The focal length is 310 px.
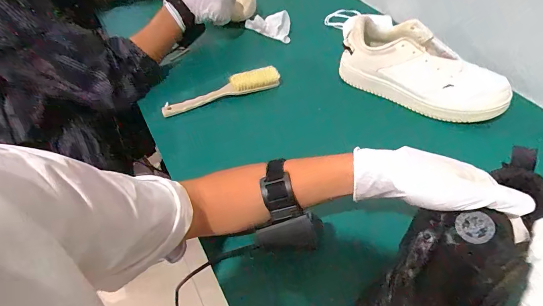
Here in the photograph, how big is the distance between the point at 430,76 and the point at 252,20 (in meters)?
0.418

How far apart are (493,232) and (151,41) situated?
0.659 metres

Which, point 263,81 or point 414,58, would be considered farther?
point 263,81

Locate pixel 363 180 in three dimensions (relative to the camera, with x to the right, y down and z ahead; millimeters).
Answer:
(93, 28, 320)

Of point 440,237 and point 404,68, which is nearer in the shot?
point 440,237

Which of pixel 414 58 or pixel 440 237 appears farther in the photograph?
pixel 414 58

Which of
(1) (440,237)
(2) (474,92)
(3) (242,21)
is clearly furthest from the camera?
(3) (242,21)

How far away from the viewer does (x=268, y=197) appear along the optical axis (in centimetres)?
35.8

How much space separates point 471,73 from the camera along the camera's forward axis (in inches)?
19.53

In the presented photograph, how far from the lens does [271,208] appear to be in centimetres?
36.2

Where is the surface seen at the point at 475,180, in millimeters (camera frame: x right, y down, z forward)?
(186, 25, 287)

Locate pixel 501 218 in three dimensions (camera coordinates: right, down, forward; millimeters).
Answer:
(217, 62, 295)

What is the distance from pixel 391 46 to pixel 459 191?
30.6 cm

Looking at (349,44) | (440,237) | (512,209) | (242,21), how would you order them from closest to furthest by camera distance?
(512,209)
(440,237)
(349,44)
(242,21)

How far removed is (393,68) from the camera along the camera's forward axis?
0.524m

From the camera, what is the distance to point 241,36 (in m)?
0.718

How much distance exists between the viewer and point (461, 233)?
1.003 ft

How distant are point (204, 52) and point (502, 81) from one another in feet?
1.867

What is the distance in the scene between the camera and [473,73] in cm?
49.7

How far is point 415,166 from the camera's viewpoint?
313 millimetres

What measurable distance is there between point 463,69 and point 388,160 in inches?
11.46

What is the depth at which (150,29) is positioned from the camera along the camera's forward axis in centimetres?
62.8

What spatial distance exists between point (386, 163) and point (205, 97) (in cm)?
37.8
